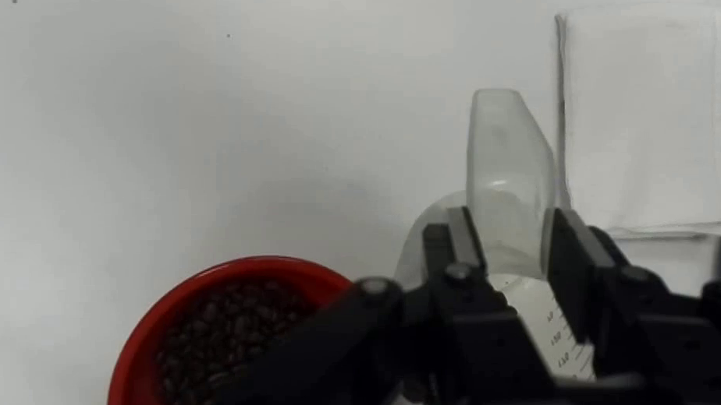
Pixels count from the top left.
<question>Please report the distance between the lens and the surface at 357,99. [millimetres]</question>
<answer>About 388mm.</answer>
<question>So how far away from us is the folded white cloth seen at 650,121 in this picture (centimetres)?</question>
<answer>It's roughly 42cm from the lens.</answer>
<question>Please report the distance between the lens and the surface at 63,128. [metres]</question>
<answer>About 0.35m from the camera.</answer>
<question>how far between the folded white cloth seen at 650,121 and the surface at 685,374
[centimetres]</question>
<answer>Looks like 38cm.</answer>
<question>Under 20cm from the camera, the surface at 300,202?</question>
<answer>Nope.</answer>
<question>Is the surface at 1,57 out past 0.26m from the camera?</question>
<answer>Yep.</answer>
